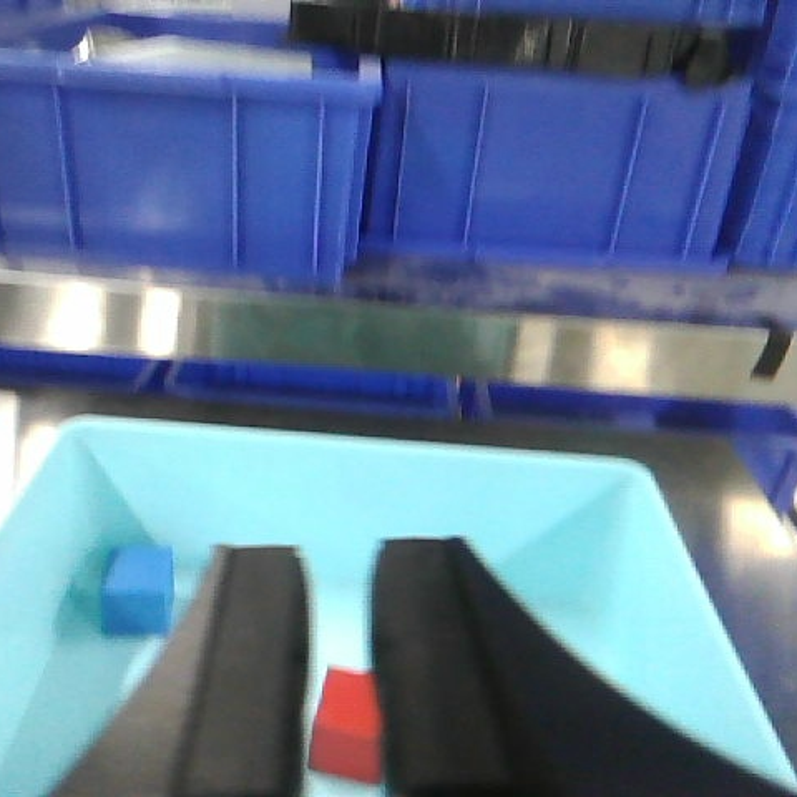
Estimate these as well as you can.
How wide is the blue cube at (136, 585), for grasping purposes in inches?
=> 1.4 in
